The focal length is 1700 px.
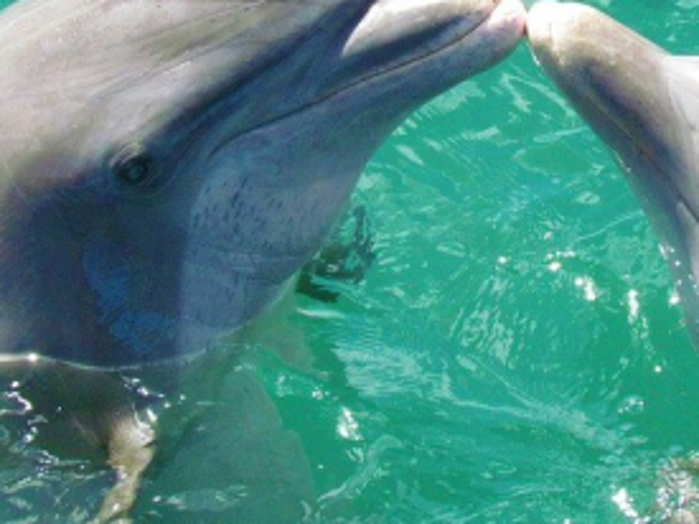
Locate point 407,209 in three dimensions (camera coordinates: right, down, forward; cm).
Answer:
(28, -25, 815)

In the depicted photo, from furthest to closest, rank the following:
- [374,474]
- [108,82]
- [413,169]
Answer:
1. [413,169]
2. [374,474]
3. [108,82]

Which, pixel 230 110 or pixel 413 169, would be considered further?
pixel 413 169

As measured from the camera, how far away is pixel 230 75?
18.3 feet

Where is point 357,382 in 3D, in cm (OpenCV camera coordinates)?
(3, 50, 710)

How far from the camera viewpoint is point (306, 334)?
717 centimetres

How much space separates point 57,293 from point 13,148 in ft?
1.90

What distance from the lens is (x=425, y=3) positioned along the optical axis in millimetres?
5687

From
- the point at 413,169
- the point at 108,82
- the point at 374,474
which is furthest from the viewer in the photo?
the point at 413,169

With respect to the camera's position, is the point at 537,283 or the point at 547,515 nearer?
the point at 547,515

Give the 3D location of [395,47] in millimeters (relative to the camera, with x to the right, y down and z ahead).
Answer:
(154, -719, 5694)

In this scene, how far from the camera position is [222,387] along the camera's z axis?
21.5 ft

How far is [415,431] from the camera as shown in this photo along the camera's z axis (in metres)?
6.90

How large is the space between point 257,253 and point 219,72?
90cm

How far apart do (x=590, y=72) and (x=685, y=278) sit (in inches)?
35.1

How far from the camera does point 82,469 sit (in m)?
6.26

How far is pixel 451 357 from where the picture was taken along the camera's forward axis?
24.2 feet

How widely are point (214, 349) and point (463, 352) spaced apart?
134cm

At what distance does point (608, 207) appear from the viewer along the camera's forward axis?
8290 millimetres

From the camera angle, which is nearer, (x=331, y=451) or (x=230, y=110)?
(x=230, y=110)

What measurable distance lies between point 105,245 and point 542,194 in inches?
121

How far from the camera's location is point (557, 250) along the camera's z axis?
26.0 ft

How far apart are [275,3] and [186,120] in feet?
1.57
